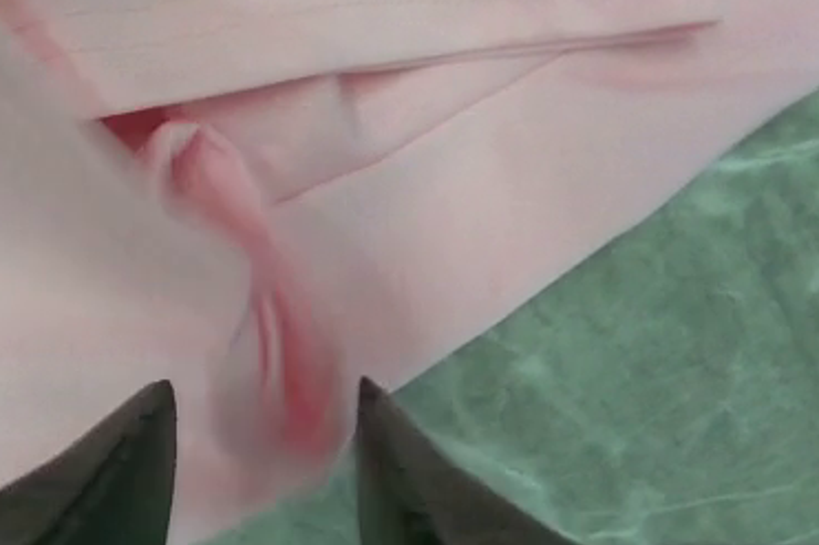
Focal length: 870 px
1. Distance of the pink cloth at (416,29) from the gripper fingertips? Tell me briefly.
82 mm from the fingertips.
